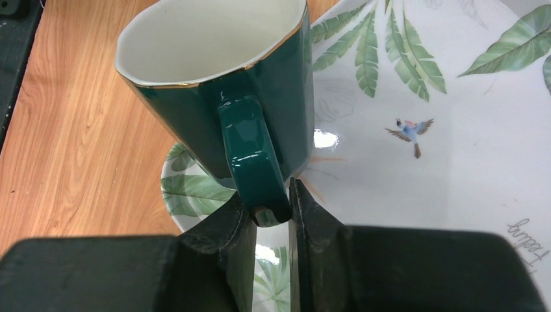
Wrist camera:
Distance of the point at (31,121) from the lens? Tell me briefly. From where the picture was taken, the point at (31,121) is about 0.254 m away.
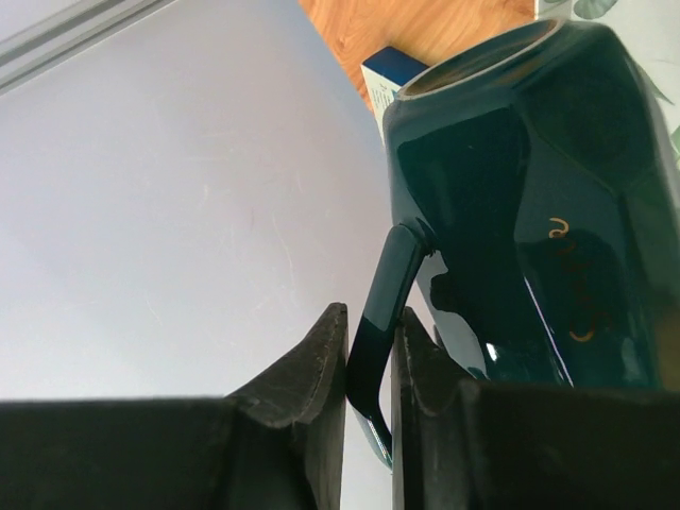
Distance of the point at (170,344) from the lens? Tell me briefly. From where the picture was taken, the point at (170,344) is about 0.554 m away.
